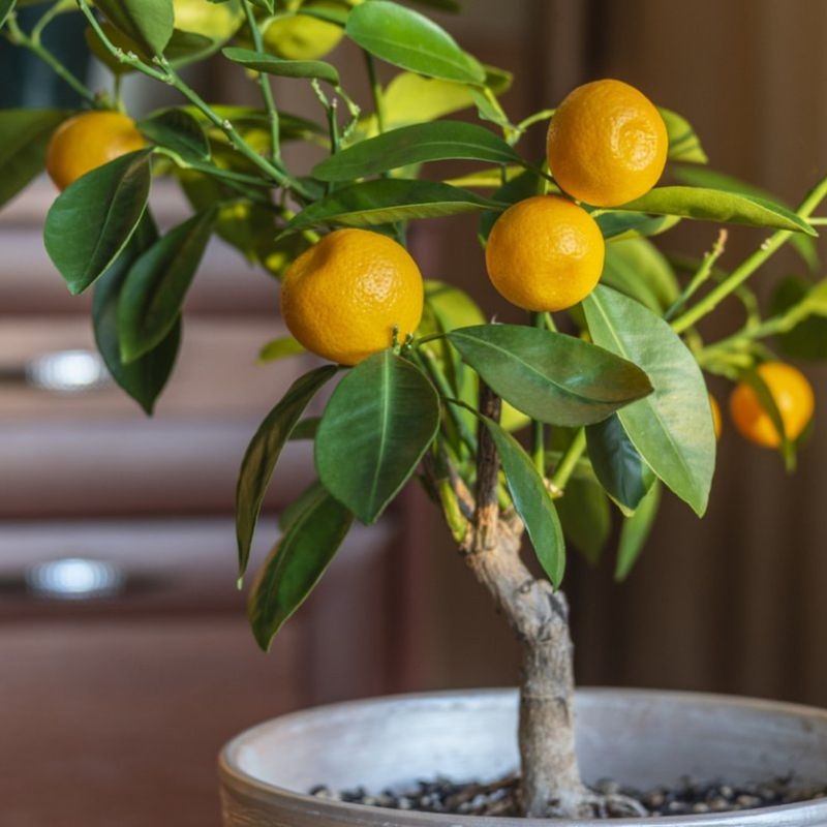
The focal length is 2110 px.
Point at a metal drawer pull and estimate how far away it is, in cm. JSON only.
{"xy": [75, 579], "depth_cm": 159.3}
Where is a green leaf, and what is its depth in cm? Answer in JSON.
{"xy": [672, 397], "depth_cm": 61.4}
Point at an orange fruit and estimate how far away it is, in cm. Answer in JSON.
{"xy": [351, 296], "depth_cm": 59.7}
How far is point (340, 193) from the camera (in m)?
0.620
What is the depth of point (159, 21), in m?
0.600
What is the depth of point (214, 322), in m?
1.616
